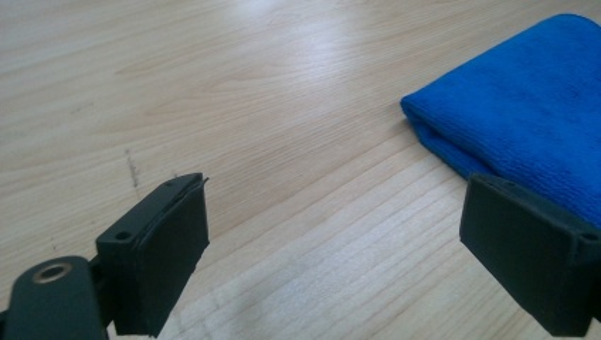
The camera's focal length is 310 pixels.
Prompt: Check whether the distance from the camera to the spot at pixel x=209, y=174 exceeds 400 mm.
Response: nope

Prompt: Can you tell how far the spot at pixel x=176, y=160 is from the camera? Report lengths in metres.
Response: The distance from the camera to the spot at pixel x=176, y=160 is 0.177 m.

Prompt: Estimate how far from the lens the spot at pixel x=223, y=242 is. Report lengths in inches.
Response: Measured from the camera, the spot at pixel x=223, y=242 is 5.8 in away.

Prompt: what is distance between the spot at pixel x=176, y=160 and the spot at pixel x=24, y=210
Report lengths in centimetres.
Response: The segment joining the spot at pixel x=176, y=160 and the spot at pixel x=24, y=210 has a length of 8.0 cm.

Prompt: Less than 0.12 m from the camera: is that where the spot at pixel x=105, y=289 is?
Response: yep

